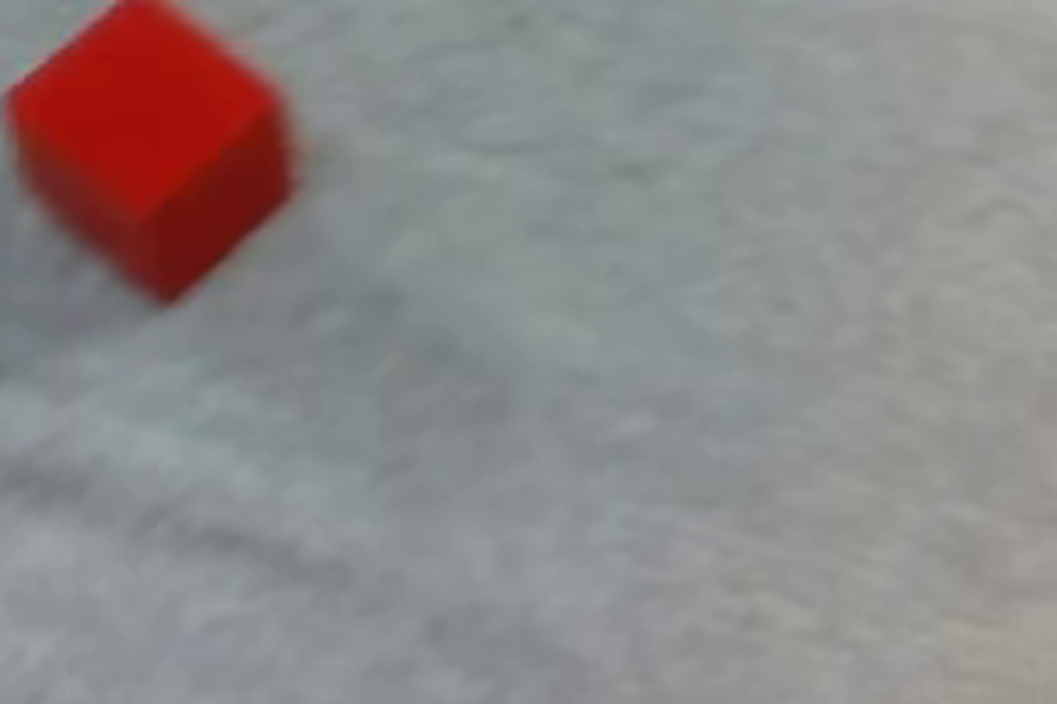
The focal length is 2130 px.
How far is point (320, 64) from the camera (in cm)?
45.4
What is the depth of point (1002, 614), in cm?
38.7
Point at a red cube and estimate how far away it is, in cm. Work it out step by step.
Pixel: (148, 131)
Edges: (65, 51), (248, 234)
Size in pixels = sqrt((248 - 65)^2 + (234 - 51)^2) = 259 px
True size: about 5.2 cm
Depth = focal length * true size / size in pixels = 2130 * 5.2 / 259 = 42.8 cm
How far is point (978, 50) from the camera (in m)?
0.454
